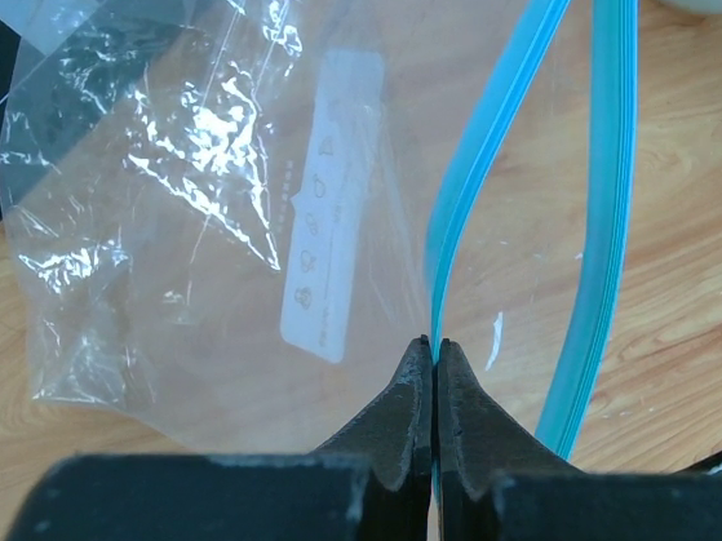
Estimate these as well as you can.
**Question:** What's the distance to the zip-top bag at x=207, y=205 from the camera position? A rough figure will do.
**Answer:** About 0.30m from the camera.

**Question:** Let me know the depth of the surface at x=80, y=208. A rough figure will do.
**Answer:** It's roughly 0.30m from the lens.

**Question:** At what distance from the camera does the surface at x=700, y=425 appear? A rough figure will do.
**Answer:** Its depth is about 0.30m.

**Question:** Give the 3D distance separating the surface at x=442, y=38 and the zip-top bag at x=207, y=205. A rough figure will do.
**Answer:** Best guess: 0.16m.

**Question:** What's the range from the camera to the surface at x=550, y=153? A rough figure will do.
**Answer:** Maybe 0.32m.

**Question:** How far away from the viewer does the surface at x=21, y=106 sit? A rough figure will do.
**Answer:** Roughly 0.28m.

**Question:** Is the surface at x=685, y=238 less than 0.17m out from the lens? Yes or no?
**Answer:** no

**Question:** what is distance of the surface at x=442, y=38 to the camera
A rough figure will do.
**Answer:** Roughly 0.33m from the viewpoint.

